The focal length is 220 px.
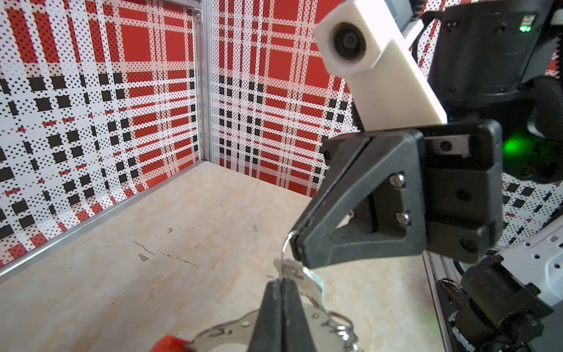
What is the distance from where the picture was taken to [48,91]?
39.2 cm

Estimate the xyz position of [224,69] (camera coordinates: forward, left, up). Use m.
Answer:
(0.684, 0.181, 0.317)

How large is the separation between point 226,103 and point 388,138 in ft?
2.27

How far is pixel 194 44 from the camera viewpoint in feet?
2.13

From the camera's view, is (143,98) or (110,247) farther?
(143,98)

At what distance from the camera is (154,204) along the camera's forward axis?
1.845ft

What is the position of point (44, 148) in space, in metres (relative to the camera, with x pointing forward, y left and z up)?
(0.418, 0.455, 0.050)

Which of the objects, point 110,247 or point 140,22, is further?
point 140,22

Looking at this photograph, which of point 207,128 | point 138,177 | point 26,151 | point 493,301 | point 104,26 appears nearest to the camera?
point 493,301

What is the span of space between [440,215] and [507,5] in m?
0.13

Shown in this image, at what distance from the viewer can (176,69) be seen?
62.3 cm

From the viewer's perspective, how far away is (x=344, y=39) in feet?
0.38

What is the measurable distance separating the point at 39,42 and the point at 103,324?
441 millimetres

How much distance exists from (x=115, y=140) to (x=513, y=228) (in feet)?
3.42

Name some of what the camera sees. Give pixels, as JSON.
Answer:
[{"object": "keys", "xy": [290, 271]}, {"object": "keyring", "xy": [345, 332]}]

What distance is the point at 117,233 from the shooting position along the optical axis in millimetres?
474

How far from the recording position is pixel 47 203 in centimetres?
45.1

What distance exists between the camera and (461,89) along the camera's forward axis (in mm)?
156
